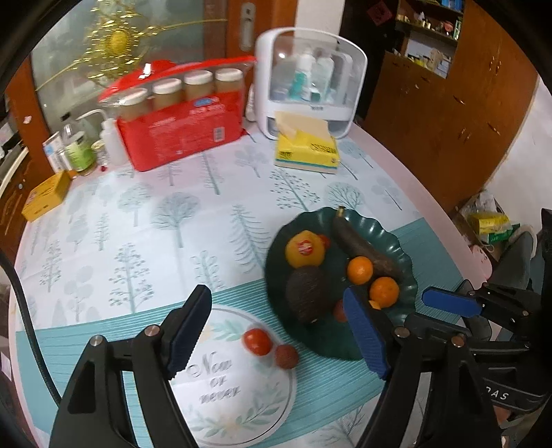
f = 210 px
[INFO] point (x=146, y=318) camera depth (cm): 24.3
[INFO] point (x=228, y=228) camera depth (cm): 34.3
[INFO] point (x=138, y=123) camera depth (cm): 30.5
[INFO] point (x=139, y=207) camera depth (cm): 35.3
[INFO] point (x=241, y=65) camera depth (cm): 34.7
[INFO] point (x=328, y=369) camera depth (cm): 22.9
